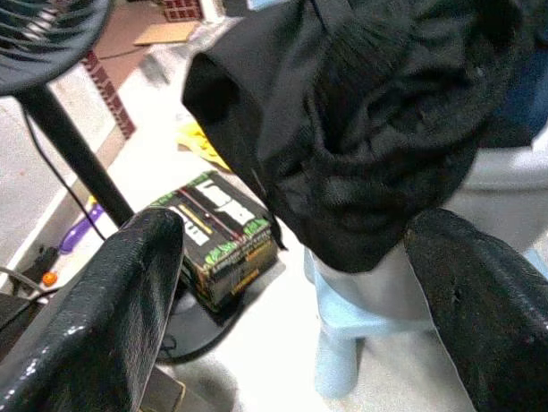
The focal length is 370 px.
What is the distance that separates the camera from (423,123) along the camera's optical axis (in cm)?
19.5

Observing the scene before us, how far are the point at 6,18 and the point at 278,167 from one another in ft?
0.945

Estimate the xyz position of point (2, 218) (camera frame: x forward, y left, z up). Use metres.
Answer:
(0.813, 0.618, -0.030)

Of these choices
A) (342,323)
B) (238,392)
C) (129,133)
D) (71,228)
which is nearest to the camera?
(342,323)

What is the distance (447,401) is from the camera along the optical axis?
24.80 inches

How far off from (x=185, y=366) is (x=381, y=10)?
72.1 cm

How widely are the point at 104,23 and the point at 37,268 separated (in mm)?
747

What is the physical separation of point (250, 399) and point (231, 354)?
0.314 feet

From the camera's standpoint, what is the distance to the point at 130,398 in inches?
2.66

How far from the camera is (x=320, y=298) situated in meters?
0.496

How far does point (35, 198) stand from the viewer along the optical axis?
893mm

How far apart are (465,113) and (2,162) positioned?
95.3 cm

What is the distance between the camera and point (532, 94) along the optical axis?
0.226 meters

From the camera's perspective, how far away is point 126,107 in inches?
52.20

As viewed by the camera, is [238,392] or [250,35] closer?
[250,35]

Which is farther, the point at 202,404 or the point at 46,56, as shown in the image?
the point at 202,404

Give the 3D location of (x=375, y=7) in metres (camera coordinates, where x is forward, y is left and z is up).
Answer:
(0.235, -0.067, 0.130)

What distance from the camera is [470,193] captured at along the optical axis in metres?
0.207

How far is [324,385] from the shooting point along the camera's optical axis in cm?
64.6

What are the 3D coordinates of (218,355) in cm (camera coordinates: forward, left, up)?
(73.9, 11.4, -30.6)

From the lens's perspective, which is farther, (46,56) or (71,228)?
(71,228)

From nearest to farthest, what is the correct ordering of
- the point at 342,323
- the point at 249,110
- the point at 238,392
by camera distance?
1. the point at 249,110
2. the point at 342,323
3. the point at 238,392

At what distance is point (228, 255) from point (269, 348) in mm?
211
